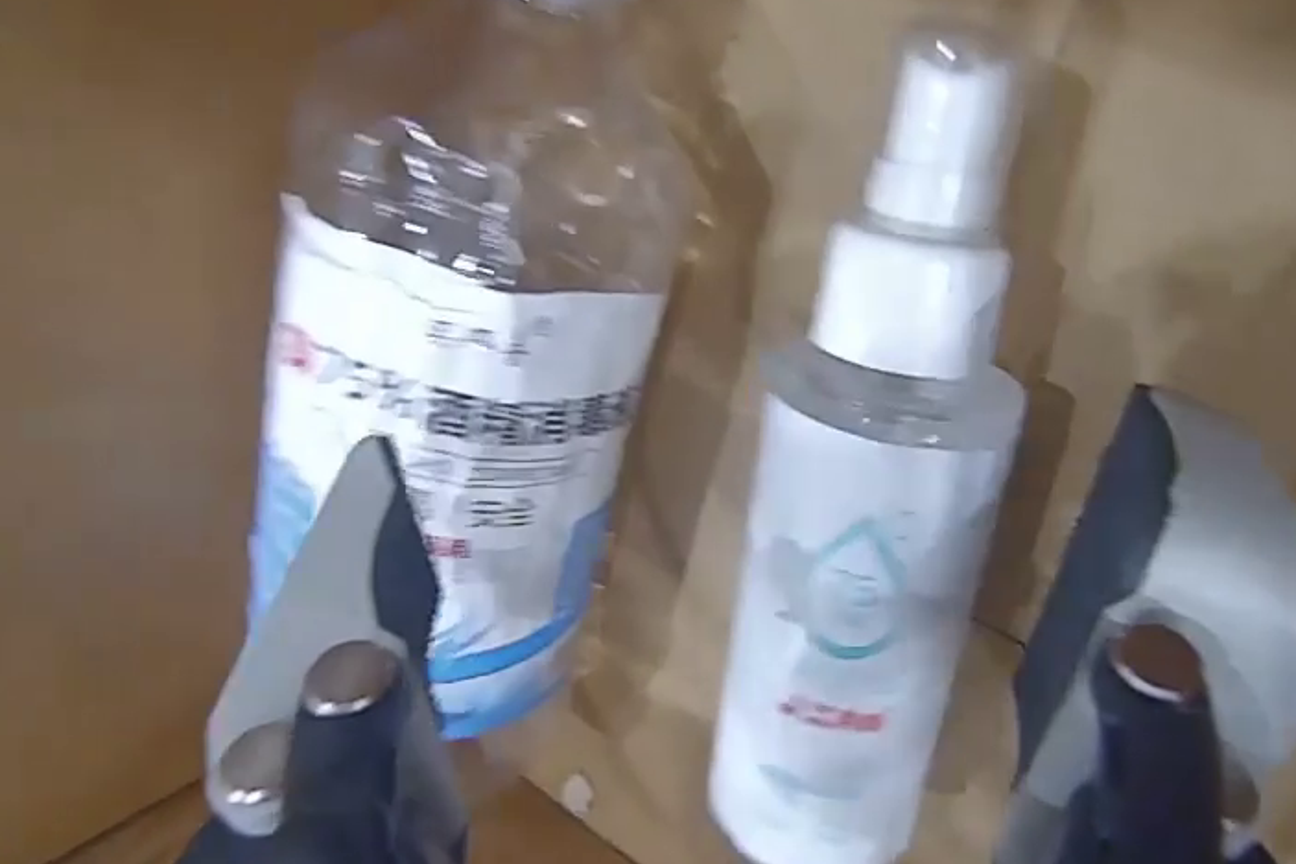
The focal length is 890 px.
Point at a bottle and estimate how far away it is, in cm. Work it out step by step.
Position in the image: (891, 419)
Endpoints: (759, 440), (1006, 472)
Span in pixels = sqrt((1006 - 759)^2 + (472 - 440)^2) = 249 px
Actual span ≈ 3.4 cm
Distance from the camera = focal length * actual span / span in pixels = 890 * 3.4 / 249 = 12.2 cm
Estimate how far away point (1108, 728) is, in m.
0.073
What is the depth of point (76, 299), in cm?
13.1
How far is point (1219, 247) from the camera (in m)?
0.122
